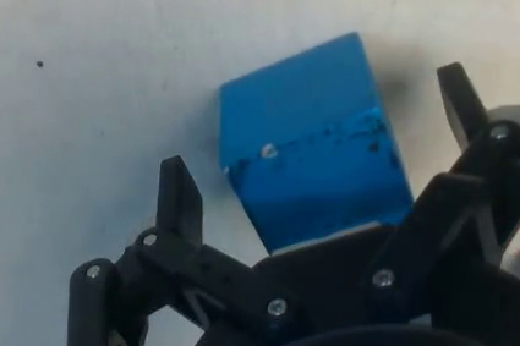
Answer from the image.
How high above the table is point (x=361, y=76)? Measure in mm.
25 mm.

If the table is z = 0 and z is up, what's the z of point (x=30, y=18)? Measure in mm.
0 mm.

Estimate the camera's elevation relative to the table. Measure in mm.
235 mm.

